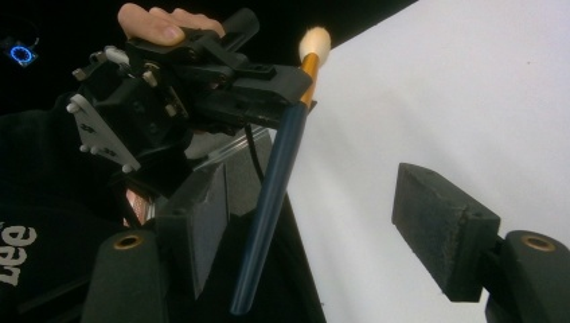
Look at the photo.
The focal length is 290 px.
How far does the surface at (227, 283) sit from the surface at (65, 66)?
About 1232 millimeters
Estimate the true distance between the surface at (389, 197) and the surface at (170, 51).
About 264 millimeters
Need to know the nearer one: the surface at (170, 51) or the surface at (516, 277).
The surface at (516, 277)
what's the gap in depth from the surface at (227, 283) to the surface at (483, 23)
About 62 millimeters
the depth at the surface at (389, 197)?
About 330 millimeters
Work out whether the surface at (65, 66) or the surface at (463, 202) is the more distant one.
The surface at (65, 66)
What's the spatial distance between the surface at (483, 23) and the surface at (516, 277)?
About 481 millimeters
